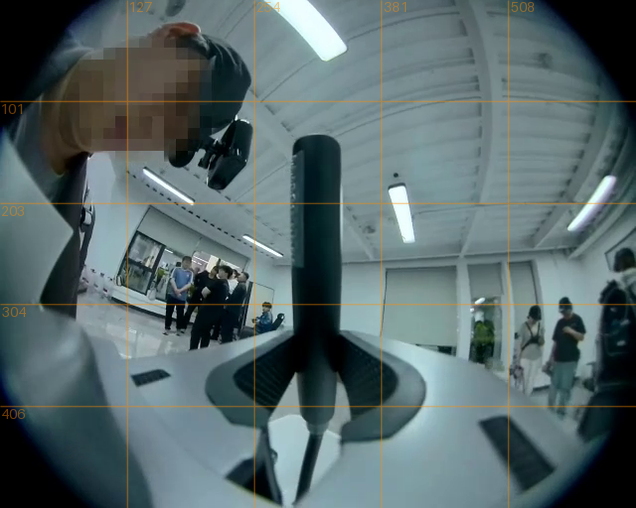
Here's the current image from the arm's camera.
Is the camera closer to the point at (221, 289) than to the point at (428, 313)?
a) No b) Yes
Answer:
b) Yes
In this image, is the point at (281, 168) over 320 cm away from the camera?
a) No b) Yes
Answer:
a) No
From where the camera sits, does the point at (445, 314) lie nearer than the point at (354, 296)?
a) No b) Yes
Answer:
b) Yes
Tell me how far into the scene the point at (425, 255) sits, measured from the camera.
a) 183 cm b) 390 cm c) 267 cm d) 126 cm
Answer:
c) 267 cm
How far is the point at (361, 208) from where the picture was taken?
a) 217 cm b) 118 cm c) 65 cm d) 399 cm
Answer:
a) 217 cm
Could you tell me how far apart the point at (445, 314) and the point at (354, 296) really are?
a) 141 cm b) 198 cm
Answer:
b) 198 cm
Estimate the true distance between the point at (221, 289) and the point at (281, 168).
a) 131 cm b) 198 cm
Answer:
b) 198 cm
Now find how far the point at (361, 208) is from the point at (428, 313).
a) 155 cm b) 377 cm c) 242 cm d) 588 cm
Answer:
c) 242 cm
